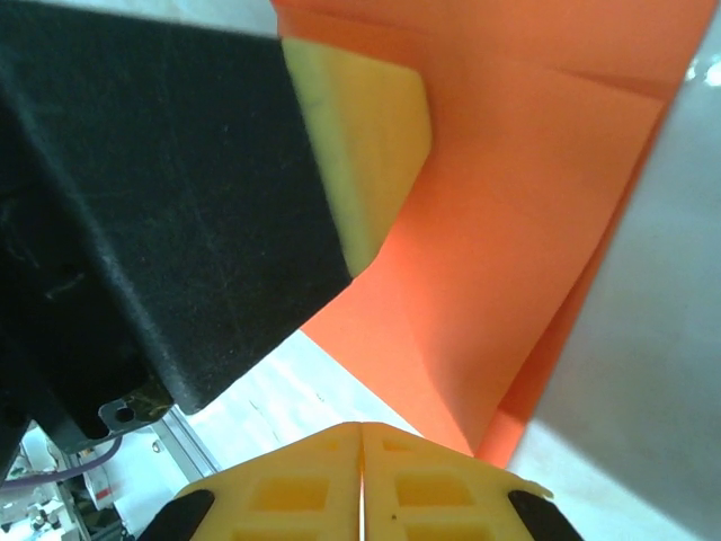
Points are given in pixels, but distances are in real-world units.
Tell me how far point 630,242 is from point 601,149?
0.64 inches

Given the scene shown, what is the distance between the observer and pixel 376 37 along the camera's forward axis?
0.097m

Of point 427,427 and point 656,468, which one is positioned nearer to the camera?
point 656,468

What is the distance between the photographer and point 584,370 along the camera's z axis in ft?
0.279

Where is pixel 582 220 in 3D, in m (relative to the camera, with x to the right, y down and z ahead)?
(0.039, -0.010, 0.077)

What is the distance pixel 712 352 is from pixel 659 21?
50 millimetres

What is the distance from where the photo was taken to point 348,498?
6.1 cm

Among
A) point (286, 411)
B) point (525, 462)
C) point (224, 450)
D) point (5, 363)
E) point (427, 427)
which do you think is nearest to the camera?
point (5, 363)

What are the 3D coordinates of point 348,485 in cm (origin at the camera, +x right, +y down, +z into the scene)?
(-0.2, 3.1, 6.5)

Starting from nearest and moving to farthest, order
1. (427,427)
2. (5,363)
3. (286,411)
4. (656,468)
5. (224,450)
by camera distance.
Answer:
(5,363) < (656,468) < (427,427) < (286,411) < (224,450)

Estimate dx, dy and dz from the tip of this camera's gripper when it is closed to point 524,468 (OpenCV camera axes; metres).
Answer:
(0.037, 0.009, 0.009)

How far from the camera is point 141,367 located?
0.208 feet

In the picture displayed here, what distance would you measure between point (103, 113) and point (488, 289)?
0.251ft

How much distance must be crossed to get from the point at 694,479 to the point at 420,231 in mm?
70

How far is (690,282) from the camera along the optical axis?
0.069m

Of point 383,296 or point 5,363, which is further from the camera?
point 383,296

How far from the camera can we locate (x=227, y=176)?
0.053 metres

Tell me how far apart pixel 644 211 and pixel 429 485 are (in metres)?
0.056

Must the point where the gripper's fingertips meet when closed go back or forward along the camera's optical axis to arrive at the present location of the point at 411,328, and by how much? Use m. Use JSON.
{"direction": "forward", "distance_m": 0.022}

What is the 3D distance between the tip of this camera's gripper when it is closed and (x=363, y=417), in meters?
0.052

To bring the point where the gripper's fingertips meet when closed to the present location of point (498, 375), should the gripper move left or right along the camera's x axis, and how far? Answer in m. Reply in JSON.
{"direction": "right", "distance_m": 0.030}

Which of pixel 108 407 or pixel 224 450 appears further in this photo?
pixel 224 450

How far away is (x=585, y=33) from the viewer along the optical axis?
6.9cm

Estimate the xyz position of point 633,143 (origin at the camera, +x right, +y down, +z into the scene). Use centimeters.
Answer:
(4.3, -2.1, 6.9)

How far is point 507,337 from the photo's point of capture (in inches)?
3.75

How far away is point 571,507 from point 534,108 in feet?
0.274

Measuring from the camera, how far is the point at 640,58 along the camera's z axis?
0.065 metres
